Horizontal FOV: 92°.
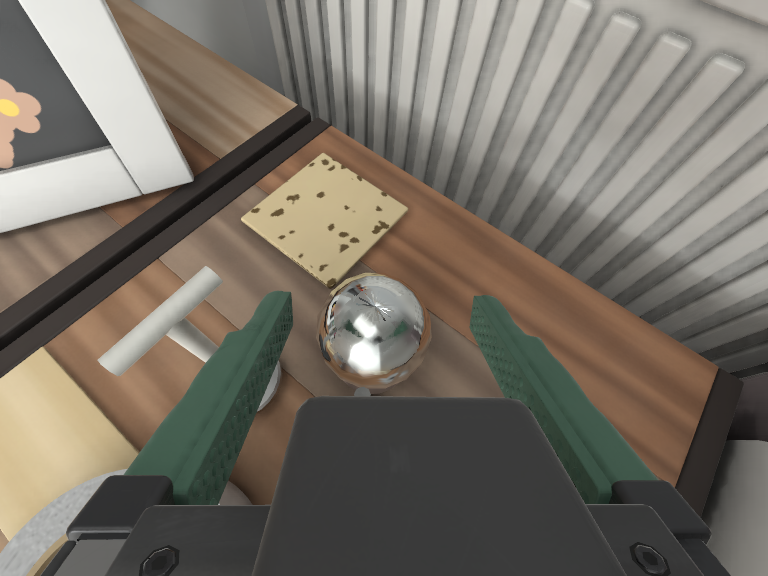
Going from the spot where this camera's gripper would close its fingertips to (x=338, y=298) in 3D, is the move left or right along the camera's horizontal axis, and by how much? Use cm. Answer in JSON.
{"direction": "left", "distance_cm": 2.3}

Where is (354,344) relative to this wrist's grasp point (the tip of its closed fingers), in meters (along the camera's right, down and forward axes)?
(-0.014, 0.018, 0.012)

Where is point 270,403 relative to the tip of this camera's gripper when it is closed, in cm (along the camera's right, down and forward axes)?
(-7.4, 6.5, 7.3)

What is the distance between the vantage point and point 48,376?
0.792 ft

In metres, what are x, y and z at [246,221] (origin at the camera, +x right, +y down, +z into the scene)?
(-0.112, -0.054, 0.302)

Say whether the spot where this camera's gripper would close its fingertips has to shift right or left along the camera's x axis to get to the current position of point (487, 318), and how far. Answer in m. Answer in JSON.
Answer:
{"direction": "right", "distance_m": 0.042}

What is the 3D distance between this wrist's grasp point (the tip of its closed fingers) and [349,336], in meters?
0.025

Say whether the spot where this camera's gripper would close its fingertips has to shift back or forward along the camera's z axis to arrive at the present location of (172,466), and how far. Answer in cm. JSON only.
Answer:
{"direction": "back", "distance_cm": 9.3}

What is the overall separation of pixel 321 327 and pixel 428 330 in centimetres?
5.7

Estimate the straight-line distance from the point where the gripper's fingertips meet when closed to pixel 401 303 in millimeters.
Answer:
21

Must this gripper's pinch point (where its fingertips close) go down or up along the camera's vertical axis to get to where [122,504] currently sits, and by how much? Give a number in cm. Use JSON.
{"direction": "down", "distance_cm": 2.8}

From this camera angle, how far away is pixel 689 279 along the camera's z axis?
0.344 metres

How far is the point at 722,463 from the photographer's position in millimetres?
245

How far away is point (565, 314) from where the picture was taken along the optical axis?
283mm

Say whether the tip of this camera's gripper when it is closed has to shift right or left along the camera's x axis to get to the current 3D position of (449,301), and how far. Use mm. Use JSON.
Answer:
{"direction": "right", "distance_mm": 51}

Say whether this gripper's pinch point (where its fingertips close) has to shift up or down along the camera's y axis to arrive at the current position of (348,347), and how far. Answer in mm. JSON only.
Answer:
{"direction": "down", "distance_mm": 19}

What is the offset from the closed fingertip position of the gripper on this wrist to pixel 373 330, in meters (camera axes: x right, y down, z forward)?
(-0.005, 0.011, 0.011)

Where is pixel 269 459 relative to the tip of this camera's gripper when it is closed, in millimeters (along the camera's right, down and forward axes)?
(-70, 96, 60)

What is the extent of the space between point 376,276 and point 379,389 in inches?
3.16
